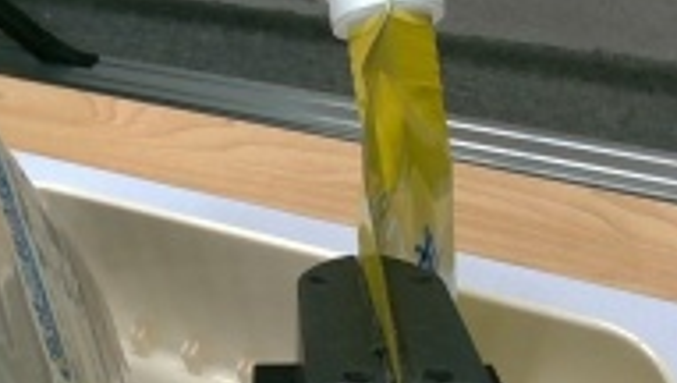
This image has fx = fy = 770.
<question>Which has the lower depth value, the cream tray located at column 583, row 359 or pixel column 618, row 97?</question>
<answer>cream tray located at column 583, row 359</answer>
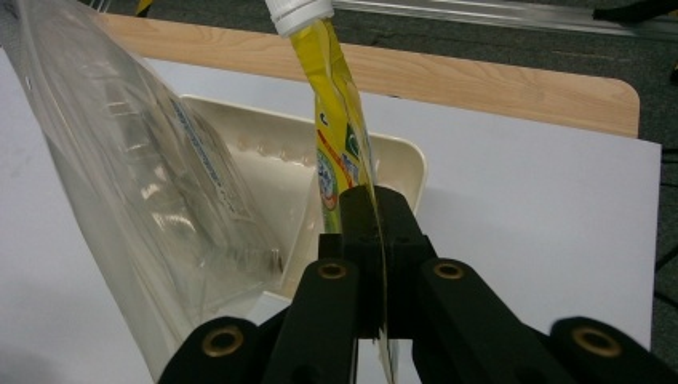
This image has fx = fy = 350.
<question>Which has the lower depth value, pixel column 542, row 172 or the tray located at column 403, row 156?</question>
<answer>tray located at column 403, row 156</answer>
